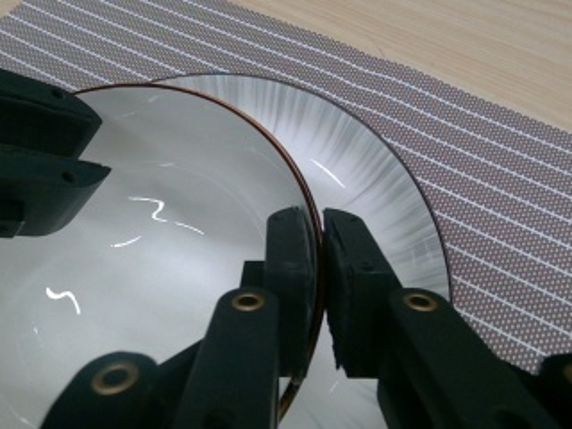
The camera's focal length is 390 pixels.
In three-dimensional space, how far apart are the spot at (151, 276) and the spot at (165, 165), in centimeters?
The distance is about 5.2 cm.
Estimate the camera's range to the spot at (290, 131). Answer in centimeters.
Depth: 18.2 cm.
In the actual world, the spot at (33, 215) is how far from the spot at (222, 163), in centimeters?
Around 5.6 cm.
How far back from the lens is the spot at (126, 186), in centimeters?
14.0 cm.
